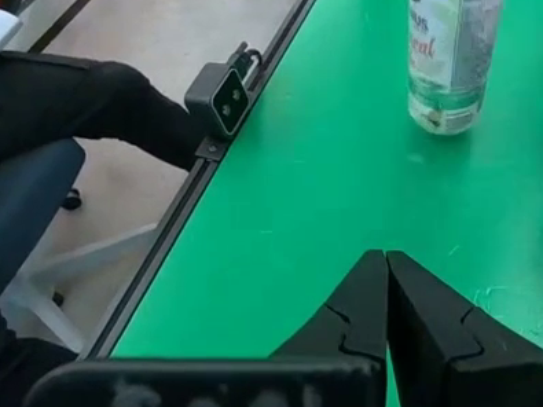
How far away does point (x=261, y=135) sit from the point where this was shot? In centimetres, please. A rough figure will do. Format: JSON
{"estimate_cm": 39}

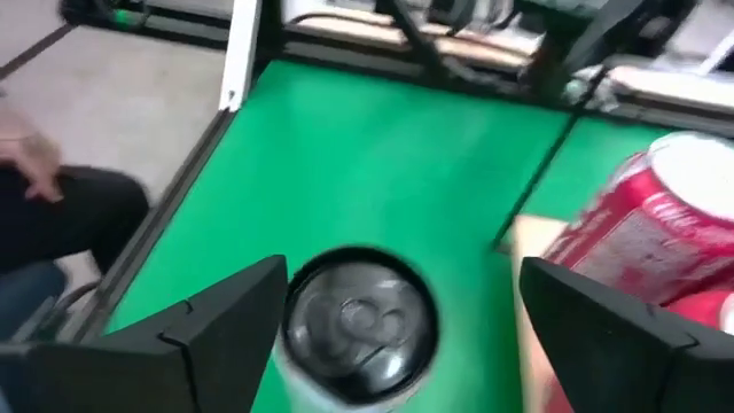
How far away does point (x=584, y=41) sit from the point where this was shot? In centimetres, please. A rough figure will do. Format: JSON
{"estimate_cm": 24}

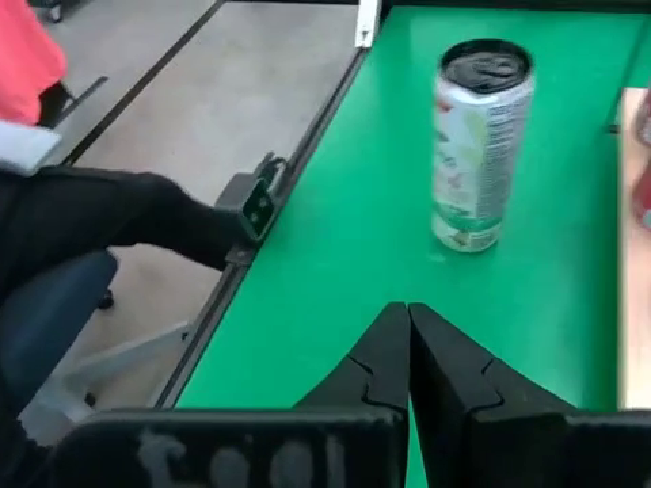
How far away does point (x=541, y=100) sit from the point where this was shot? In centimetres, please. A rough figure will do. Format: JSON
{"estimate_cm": 45}

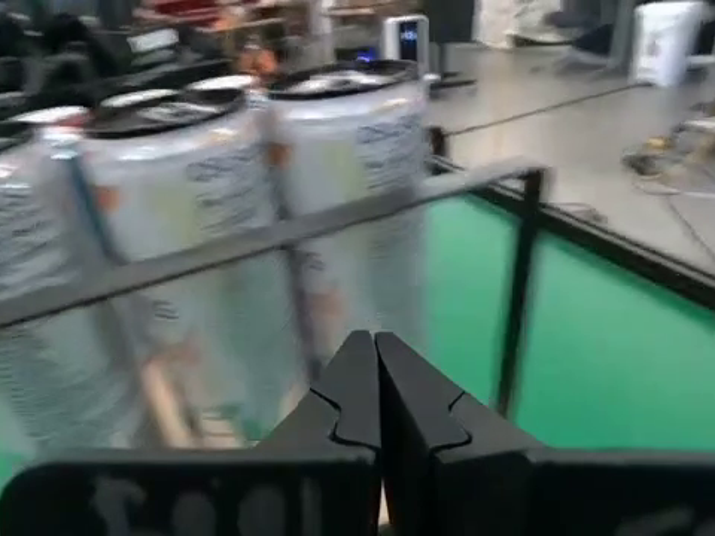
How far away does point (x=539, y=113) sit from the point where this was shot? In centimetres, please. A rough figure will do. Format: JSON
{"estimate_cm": 400}

